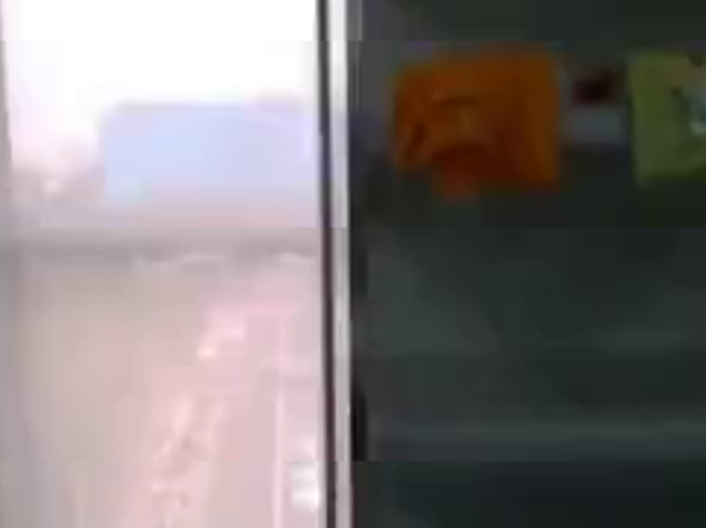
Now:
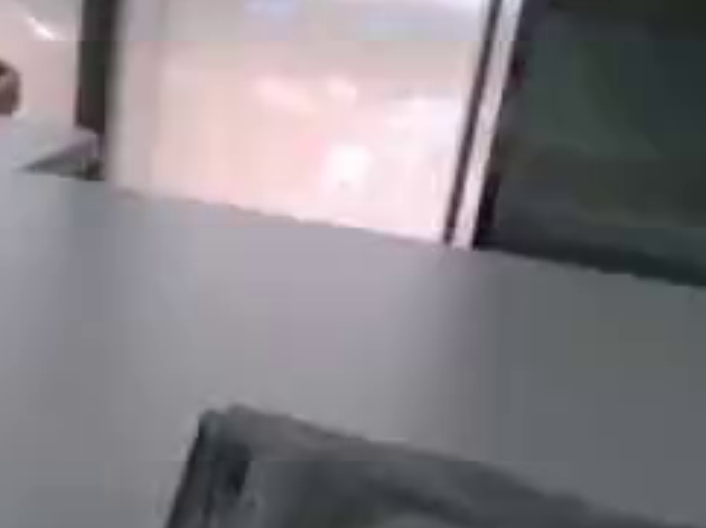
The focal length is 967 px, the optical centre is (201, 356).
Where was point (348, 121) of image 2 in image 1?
[212, 350]
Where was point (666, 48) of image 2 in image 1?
[490, 244]
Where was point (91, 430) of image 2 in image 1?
out of view
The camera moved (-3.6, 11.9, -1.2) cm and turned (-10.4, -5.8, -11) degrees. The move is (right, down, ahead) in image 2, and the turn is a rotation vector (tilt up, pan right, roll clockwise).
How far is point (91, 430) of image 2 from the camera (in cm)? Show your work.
Match in image 1: out of view, so can't triangulate
Estimated depth ~ 32.7 cm
